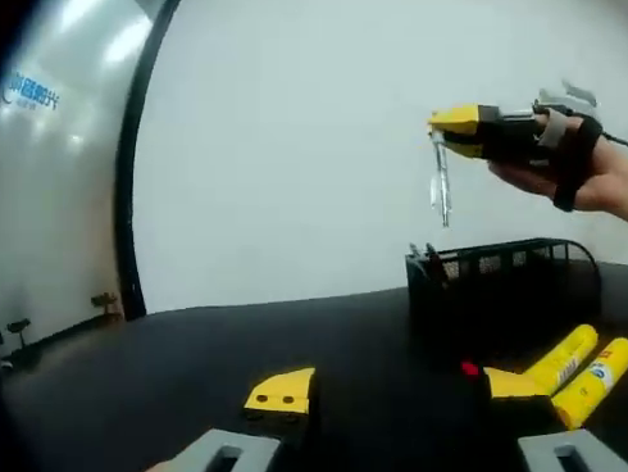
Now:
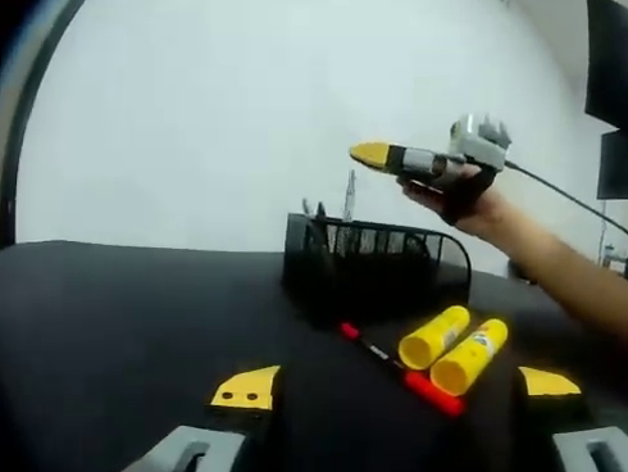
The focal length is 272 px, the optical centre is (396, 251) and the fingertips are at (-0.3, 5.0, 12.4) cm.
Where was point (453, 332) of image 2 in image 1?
[574, 362]
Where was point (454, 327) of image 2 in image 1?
[576, 355]
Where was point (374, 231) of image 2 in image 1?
[496, 256]
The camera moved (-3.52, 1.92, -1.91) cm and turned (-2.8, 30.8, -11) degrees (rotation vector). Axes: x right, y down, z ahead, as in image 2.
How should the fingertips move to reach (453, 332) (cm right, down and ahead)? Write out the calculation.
Same point in image 1: (574, 362)
Lens distortion: too large to triangulate
Depth: about 23.0 cm
Right of the camera: about 5.0 cm
Down from the camera: about 7.2 cm
From the fingertips = (right, down, depth) - fingertips = (5.0, 7.2, 23.0) - (-0.3, 5.0, 12.4) = (5.3, 2.2, 10.6) cm
If I closed now, would that point be between the fingertips? no
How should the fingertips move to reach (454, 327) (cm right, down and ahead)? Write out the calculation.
Same point in image 1: (576, 355)
Lens distortion: too large to triangulate
Depth: about 23.7 cm
Right of the camera: about 5.2 cm
Down from the camera: about 6.9 cm
From the fingertips = (right, down, depth) - fingertips = (5.2, 6.9, 23.7) - (-0.3, 5.0, 12.4) = (5.5, 1.9, 11.3) cm
If I closed now, would that point be between the fingertips? no
